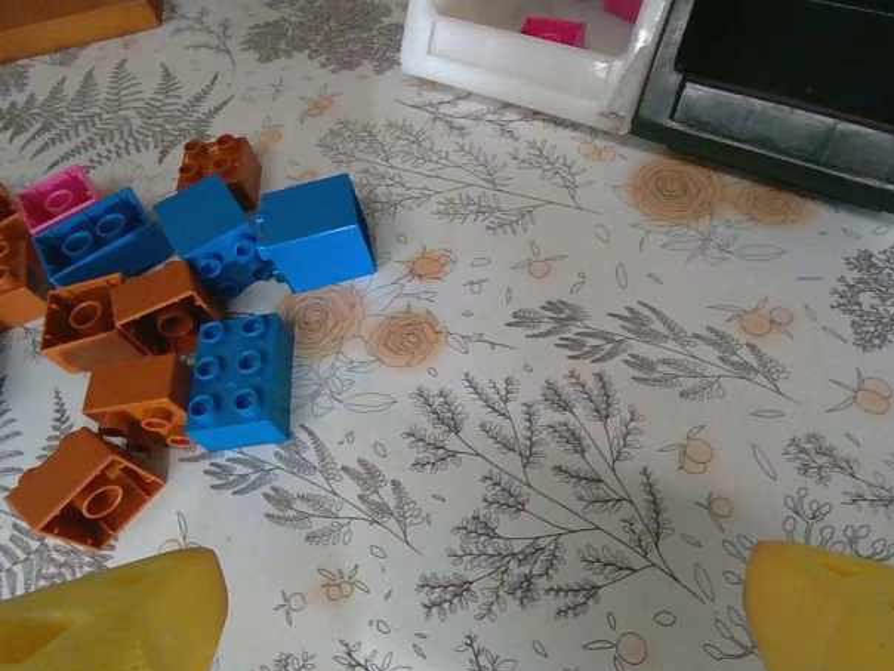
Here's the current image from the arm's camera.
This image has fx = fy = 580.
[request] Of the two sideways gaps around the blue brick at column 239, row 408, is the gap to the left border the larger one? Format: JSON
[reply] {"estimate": "no"}
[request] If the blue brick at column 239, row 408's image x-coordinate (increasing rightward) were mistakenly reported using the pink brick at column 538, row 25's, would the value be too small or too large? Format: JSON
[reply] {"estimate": "too large"}
